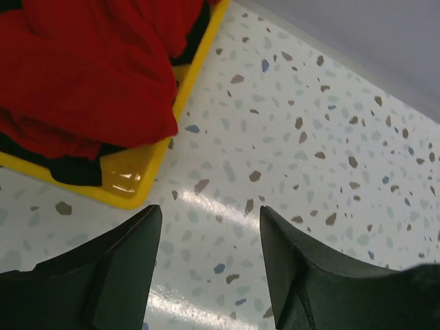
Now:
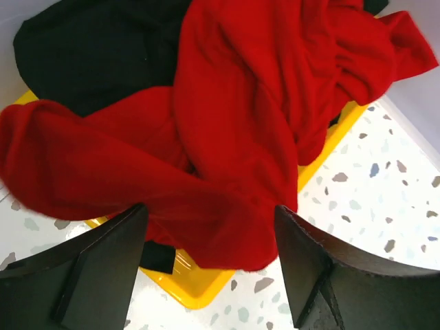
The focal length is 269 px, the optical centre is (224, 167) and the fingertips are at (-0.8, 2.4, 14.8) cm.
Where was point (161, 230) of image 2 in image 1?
[72, 140]
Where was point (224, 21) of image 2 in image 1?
out of view
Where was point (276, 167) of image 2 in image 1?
[143, 53]
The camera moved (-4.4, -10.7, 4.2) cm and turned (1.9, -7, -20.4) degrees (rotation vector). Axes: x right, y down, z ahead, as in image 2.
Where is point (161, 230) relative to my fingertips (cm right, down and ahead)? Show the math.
Match in image 1: (72, 140)
Lens distortion: small
Without the rotation = (72, 140) rotated by (-1.9, 7, 20.4) degrees = (129, 107)
Shift in y = 107 - 230 = -123 px
Pixels from centre = 107 - 167 = -60 px
Depth = (focal length * move down - pixels from centre * move ahead) / shift = (269 * (-10.7) - (-60) * 4.2) / (-123) = (-2878.3 - (-252)) / (-123) = -2626.3 / (-123) = 21.4 cm
Right of the camera = (x - centre x) * depth / focal length = (161 - 224) * 21.4 / 269 = -5.0 cm
Down from the camera = (y - centre y) * depth / focal length = (230 - 167) * 21.4 / 269 = 5.0 cm
Offset = (right, down, depth) - fingertips = (-5.0, 5.0, 21.4) - (-0.8, 2.4, 14.8) = (-4.2, 2.6, 6.6) cm
Would the fingertips close on that exact spot? no
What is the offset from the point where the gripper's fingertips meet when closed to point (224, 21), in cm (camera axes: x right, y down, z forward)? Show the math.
Match in image 1: out of view, so can't triangulate
Depth ~ 18.8 cm
Right of the camera = (x - centre x) * depth / focal length = (224 - 224) * 18.8 / 269 = 0.0 cm
Down from the camera = (y - centre y) * depth / focal length = (21 - 167) * 18.8 / 269 = -10.2 cm
Offset = (right, down, depth) - fingertips = (0.0, -10.2, 18.8) - (-0.8, 2.4, 14.8) = (0.8, -12.6, 4.0) cm
Would the fingertips close on that exact spot? no
